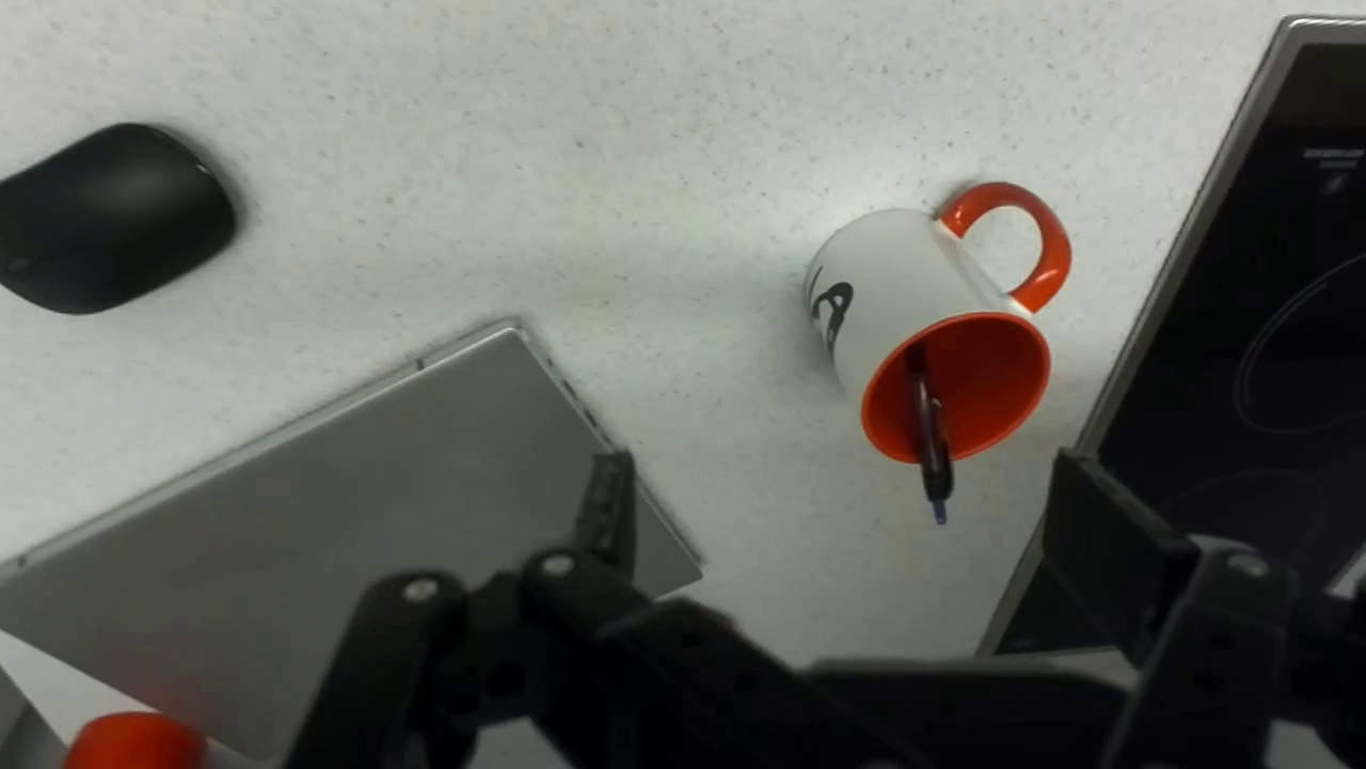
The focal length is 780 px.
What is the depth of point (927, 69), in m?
0.349
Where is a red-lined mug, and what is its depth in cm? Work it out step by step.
Pixel: (903, 292)
Edge pixels: (836, 371), (1068, 269)
Apparent size = √((1068 − 836)² + (371 − 269)²) = 253 px
Real size ≈ 10.4 cm
Depth = focal length × real size ÷ apparent size = 780 × 10.4 ÷ 253 = 32.1 cm
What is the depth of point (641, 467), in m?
0.475
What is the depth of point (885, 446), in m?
0.354
